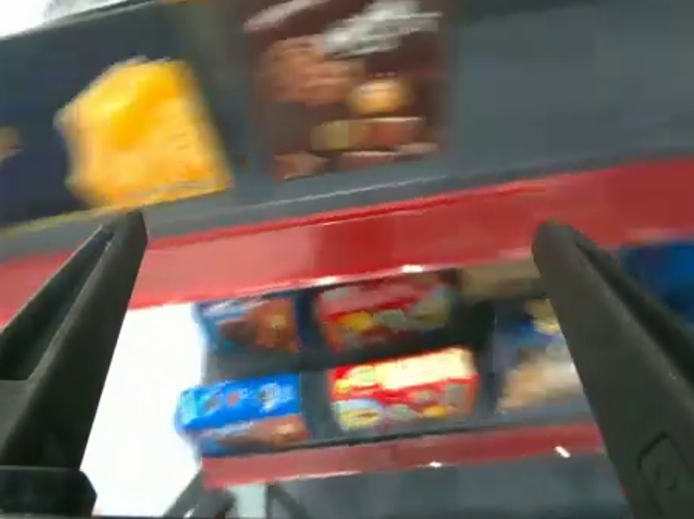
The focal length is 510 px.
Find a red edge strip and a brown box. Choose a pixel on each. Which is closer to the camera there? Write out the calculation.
Red edge strip: pixel (646, 200), depth ≈ 23.8 cm
Brown box: pixel (341, 33), depth ≈ 20.1 cm
Compare the depths: 20.1 < 23.8
Closer: brown box
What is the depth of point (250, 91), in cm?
22.0
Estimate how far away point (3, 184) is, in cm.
25.0
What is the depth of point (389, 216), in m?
0.246
